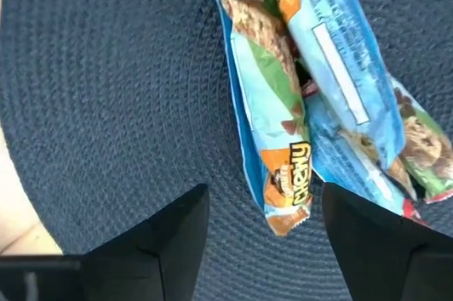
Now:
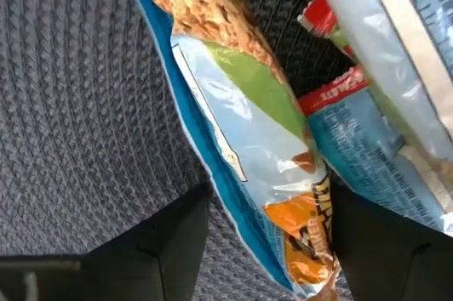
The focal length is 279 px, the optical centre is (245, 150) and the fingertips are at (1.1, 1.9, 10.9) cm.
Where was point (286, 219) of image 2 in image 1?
[270, 161]
